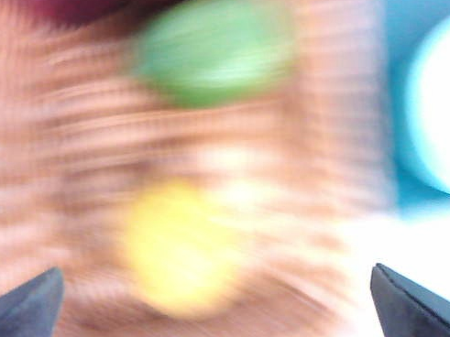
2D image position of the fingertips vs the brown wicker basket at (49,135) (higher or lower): Lower
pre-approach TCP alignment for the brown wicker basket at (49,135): Left by 0.10 m; up by 0.01 m
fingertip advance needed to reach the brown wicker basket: 0.12 m
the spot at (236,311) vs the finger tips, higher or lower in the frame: Lower
